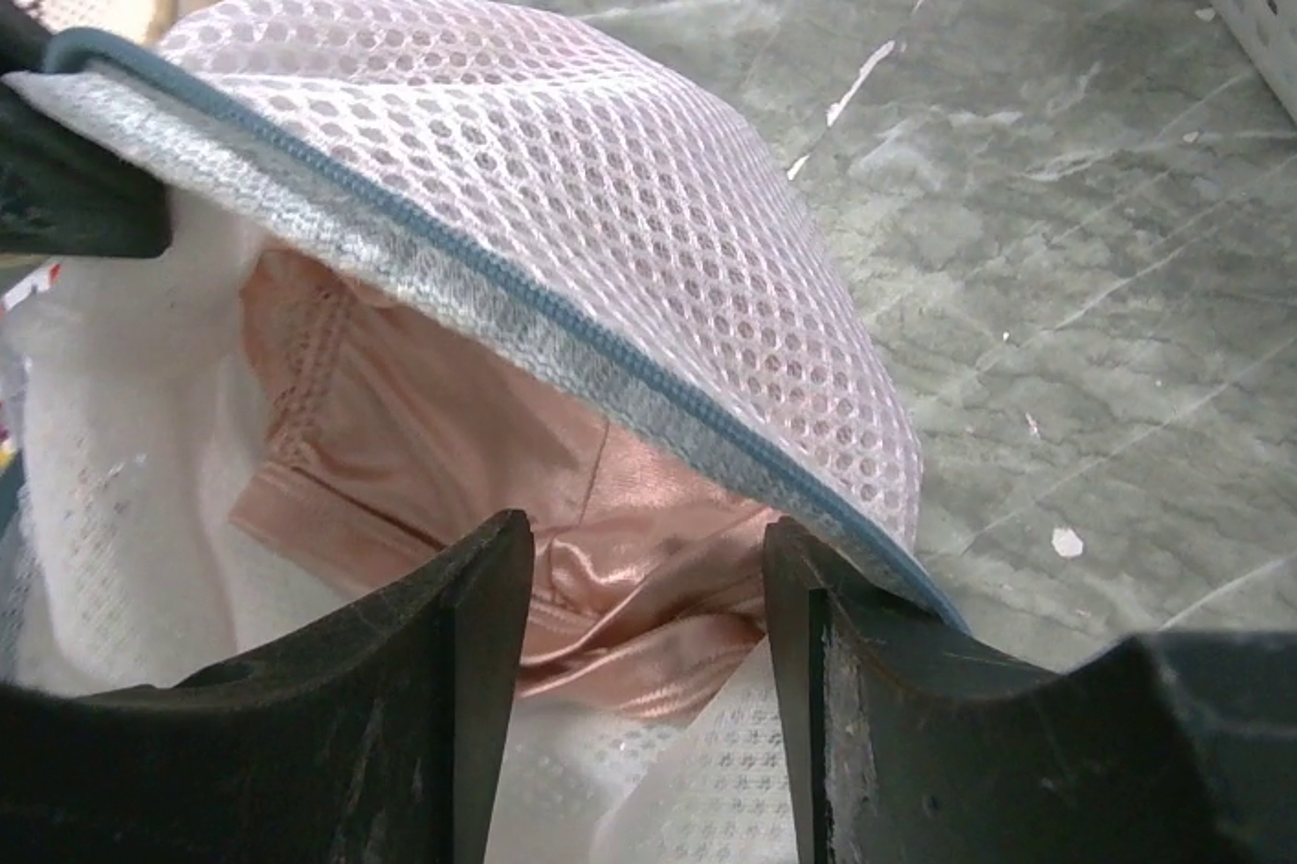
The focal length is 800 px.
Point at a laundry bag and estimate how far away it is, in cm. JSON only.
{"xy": [487, 307], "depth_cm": 8.7}
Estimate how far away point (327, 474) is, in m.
0.181
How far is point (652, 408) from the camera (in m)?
0.092
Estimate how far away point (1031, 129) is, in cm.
21.5
